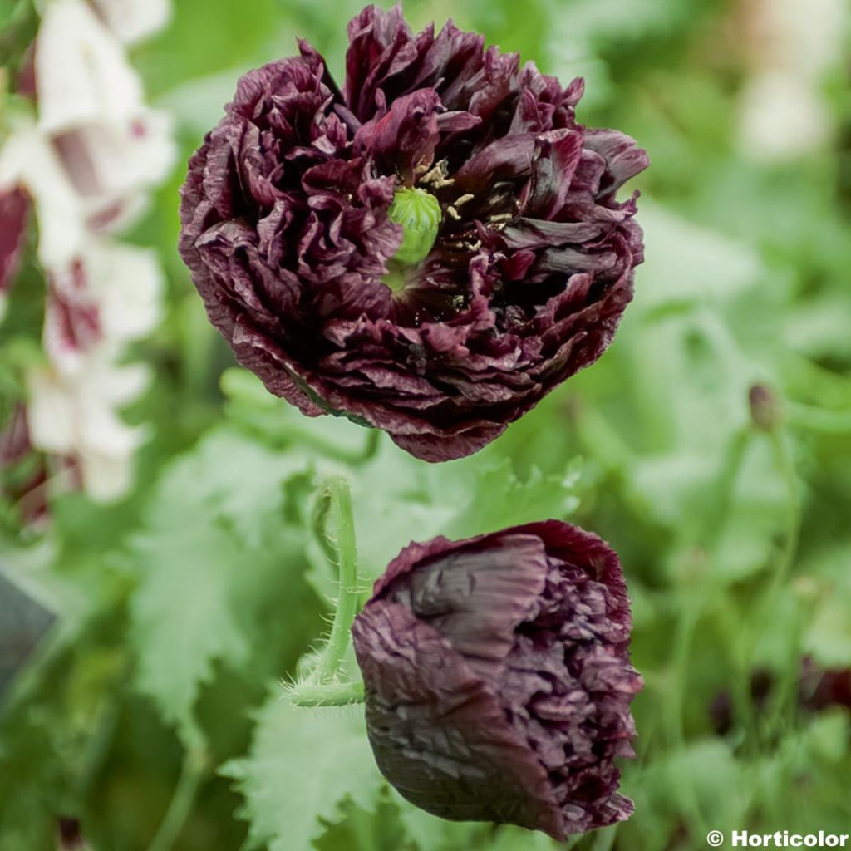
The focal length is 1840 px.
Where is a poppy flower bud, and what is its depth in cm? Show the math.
Position in the image: (503, 676)
Endpoints: (472, 538), (536, 827)
Apparent size = sqrt((536 - 472)^2 + (827 - 538)^2) = 296 px
Real size: about 5.6 cm
Depth = focal length * real size / apparent size = 1840 * 5.6 / 296 = 34.8 cm
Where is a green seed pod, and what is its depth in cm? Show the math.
Position in the image: (415, 223)
Endpoints: (415, 189), (415, 264)
Apparent size = 264 - 189 = 75 px
Real size: about 1.5 cm
Depth = focal length * real size / apparent size = 1840 * 1.5 / 75 = 36.8 cm
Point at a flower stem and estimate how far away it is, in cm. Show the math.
Position in the image: (346, 573)
Endpoints: (332, 680), (341, 475)
Apparent size = sqrt((341 - 332)^2 + (680 - 475)^2) = 205 px
Real size: about 4.2 cm
Depth = focal length * real size / apparent size = 1840 * 4.2 / 205 = 37.7 cm
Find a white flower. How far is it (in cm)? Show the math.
Position in the image: (89, 422)
Endpoints: (55, 369), (120, 494)
Apparent size = sqrt((120 - 55)^2 + (494 - 369)^2) = 141 px
Real size: about 4.5 cm
Depth = focal length * real size / apparent size = 1840 * 4.5 / 141 = 58.7 cm
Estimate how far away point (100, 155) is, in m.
0.560
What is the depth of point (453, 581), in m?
0.351
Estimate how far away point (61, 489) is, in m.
0.618
